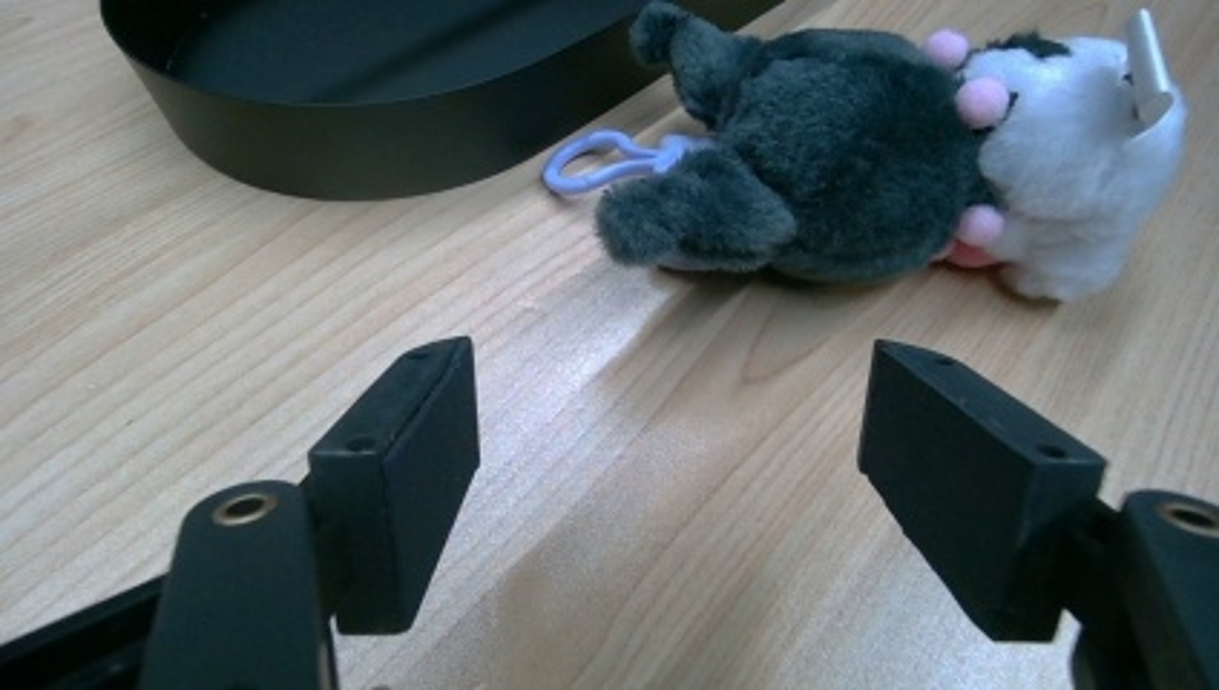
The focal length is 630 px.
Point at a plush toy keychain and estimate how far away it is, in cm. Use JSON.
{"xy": [895, 153], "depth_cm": 13.0}
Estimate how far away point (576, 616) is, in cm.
11.6
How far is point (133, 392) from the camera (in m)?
0.14
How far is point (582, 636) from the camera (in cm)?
11.4
